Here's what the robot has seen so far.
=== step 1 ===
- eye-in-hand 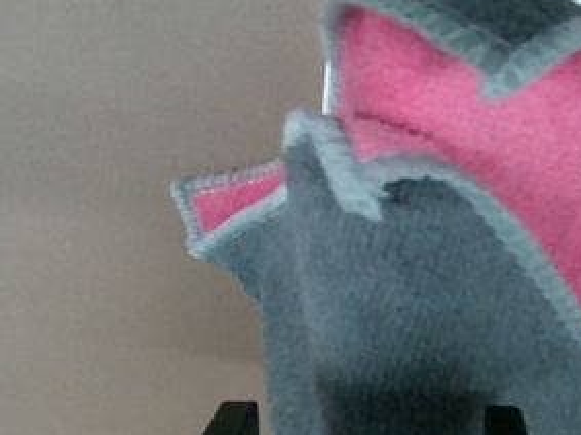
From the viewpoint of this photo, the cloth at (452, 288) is 14 centimeters away.
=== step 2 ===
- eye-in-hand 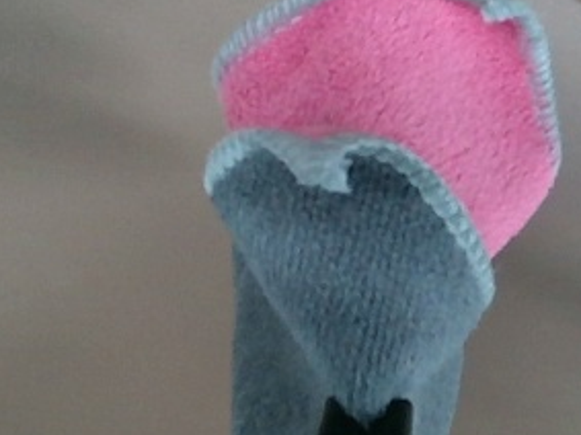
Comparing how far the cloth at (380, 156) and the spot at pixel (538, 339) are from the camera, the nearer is the cloth at (380, 156).
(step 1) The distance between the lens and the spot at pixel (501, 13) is 12 centimeters.
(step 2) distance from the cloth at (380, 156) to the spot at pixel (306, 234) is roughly 2 centimeters
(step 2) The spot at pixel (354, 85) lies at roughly 15 centimeters from the camera.
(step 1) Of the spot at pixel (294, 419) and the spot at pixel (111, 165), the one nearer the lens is the spot at pixel (294, 419).
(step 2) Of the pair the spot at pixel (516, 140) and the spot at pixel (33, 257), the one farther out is the spot at pixel (33, 257).
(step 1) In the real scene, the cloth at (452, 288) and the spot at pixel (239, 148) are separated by 16 centimeters, point to point.
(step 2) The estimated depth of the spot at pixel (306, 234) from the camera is 15 centimeters.
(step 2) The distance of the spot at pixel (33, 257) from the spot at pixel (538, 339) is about 34 centimeters.
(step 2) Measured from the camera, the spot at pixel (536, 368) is 57 centimeters away.
